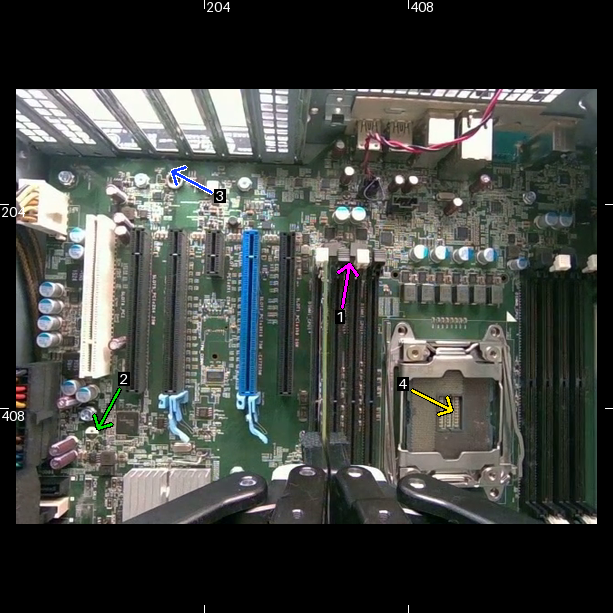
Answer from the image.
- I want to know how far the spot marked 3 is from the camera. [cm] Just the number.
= 20.4
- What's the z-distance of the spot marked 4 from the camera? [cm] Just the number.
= 20.5
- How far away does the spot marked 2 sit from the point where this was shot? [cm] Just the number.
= 19.6
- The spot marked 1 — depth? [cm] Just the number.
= 19.7
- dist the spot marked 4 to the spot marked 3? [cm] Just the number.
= 21.3
